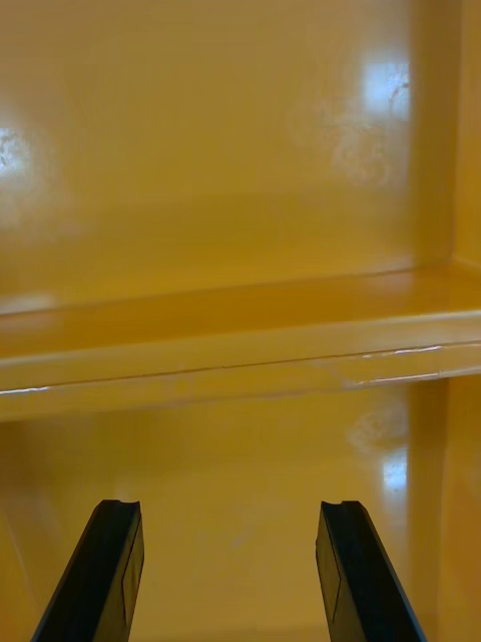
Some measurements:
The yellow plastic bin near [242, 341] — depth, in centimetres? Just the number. 17.1
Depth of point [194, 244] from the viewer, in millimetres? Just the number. 221
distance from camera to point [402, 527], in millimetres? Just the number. 275
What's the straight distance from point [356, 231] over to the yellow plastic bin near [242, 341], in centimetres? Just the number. 10.0
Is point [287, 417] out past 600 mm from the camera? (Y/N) N
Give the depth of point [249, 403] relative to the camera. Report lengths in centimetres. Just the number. 24.7
